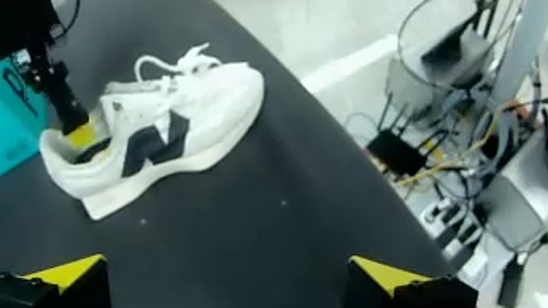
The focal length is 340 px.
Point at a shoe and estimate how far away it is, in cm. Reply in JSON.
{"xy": [173, 124], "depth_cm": 37.6}
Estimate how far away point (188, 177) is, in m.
0.409
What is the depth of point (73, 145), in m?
0.370
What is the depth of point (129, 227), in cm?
38.2
